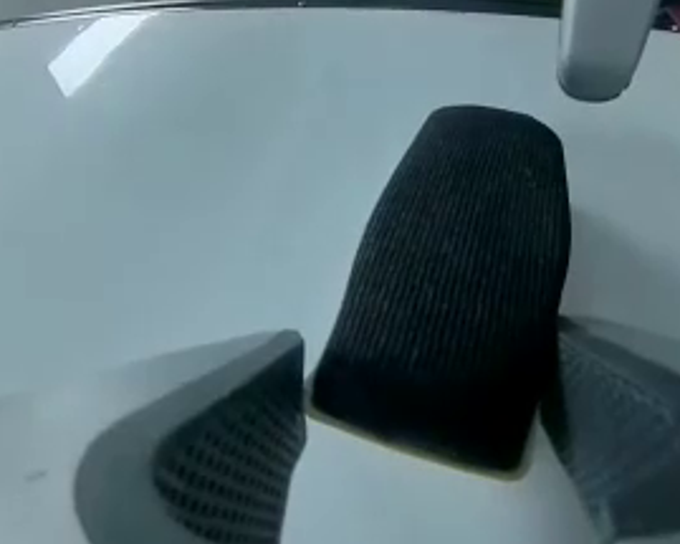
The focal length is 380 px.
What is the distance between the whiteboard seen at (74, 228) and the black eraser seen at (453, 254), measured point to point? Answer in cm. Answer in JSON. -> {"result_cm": 16.1}
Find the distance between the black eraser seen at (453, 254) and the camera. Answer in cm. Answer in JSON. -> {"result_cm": 11.2}
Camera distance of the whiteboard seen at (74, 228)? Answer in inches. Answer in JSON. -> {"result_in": 6.4}
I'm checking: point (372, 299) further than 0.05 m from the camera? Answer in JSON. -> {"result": true}
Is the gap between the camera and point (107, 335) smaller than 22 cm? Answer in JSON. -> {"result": true}
